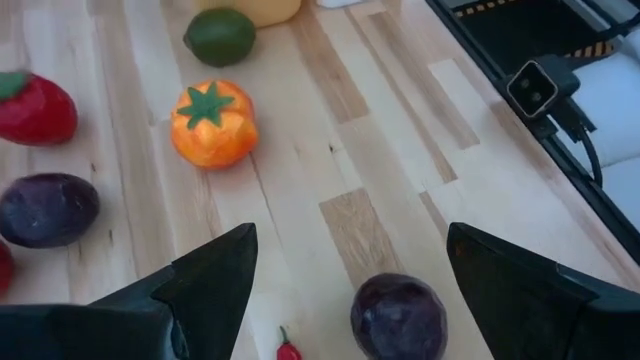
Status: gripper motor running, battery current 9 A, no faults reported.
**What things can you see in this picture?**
There are two dark purple items, a green fruit, an orange item with a green top, red items including a small pepper, part of something yellow, a small black device with a cable, and black gripper fingers on a wooden table.

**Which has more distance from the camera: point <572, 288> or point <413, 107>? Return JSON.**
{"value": "point <413, 107>"}

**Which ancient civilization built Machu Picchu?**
The Inca.

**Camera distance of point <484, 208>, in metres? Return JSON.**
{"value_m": 0.292}

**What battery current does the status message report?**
The reported battery current is 9 A.

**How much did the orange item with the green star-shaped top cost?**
Can't tell from the photo.

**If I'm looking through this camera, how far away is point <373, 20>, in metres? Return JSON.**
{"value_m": 0.398}

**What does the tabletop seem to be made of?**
Light-coloured wood.

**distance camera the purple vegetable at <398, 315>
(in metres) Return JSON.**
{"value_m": 0.205}

